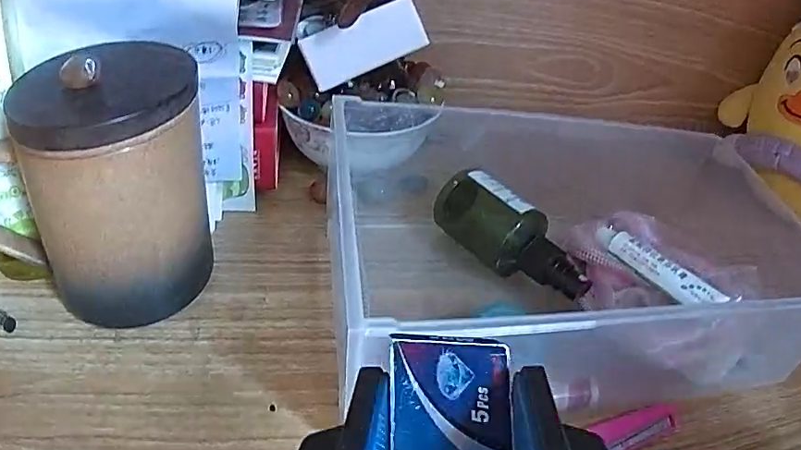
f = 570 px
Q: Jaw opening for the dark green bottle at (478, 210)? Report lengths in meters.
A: 0.039 meters or so.
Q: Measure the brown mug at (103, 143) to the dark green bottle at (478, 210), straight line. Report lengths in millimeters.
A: approx 188 millimeters
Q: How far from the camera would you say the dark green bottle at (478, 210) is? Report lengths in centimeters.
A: The depth is 30.0 centimeters.
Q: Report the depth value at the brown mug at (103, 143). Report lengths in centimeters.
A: Close to 17.8 centimeters.
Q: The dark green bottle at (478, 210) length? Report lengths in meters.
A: My estimate is 0.095 meters.
